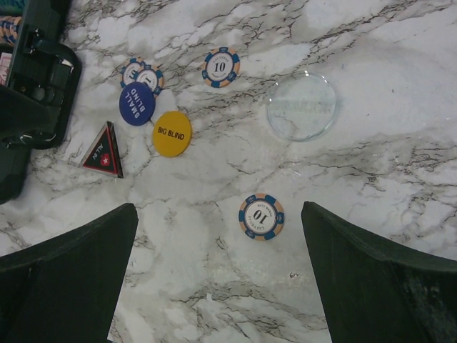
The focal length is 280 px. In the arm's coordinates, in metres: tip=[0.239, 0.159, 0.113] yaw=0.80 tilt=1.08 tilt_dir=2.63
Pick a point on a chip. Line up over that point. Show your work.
Chip: pixel (260, 214)
Where the gripper would land: (273, 211)
Gap right in the picture ≈ -0.011 m
Gap up in the picture ≈ -0.003 m
Picture right, in the arm's axes = (cos(yaw), sin(yaw)) = (cos(0.80), sin(0.80)) = (0.697, 0.717)
Picture up, in the arm's axes = (-sin(yaw), cos(yaw)) = (-0.717, 0.697)
Move = gap right × picture right + gap up × picture up = -0.011 × (0.697, 0.717) + (-0.003) × (-0.717, 0.697) = (-0.006, -0.010) m
Target = tip + move = (0.239, 0.159) + (-0.006, -0.010) = (0.233, 0.149) m
Distance to move = √((-0.006)² + (-0.010)²) = 0.012 m
Lined up before the move (within 0.02 m)? 0.012 < 0.02, so yes
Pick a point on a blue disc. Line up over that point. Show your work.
Blue disc: pixel (137, 101)
Where the gripper would land: (273, 211)
Gap right in the picture ≈ -0.146 m
Gap up in the picture ≈ 0.122 m
Picture right, in the arm's axes = (cos(yaw), sin(yaw)) = (cos(0.80), sin(0.80)) = (0.697, 0.717)
Picture up, in the arm's axes = (-sin(yaw), cos(yaw)) = (-0.717, 0.697)
Move = gap right × picture right + gap up × picture up = -0.146 × (0.697, 0.717) + 0.122 × (-0.717, 0.697) = (-0.189, -0.020) m
Target = tip + move = (0.239, 0.159) + (-0.189, -0.020) = (0.050, 0.139) m
Distance to move = √((-0.189)² + (-0.020)²) = 0.190 m
Lined up before the move (within 0.02 m)? 0.190 ≥ 0.02, so no
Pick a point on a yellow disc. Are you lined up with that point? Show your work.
Yellow disc: pixel (172, 135)
Where the gripper would land: (273, 211)
Gap right in the picture ≈ -0.102 m
Gap up in the picture ≈ 0.079 m
Picture right, in the arm's axes = (cos(yaw), sin(yaw)) = (cos(0.80), sin(0.80)) = (0.697, 0.717)
Picture up, in the arm's axes = (-sin(yaw), cos(yaw)) = (-0.717, 0.697)
Move = gap right × picture right + gap up × picture up = -0.102 × (0.697, 0.717) + 0.079 × (-0.717, 0.697) = (-0.128, -0.018) m
Target = tip + move = (0.239, 0.159) + (-0.128, -0.018) = (0.111, 0.141) m
Distance to move = √((-0.128)² + (-0.018)²) = 0.129 m
Lined up (within 0.02 m)? 0.129 ≥ 0.02, so no
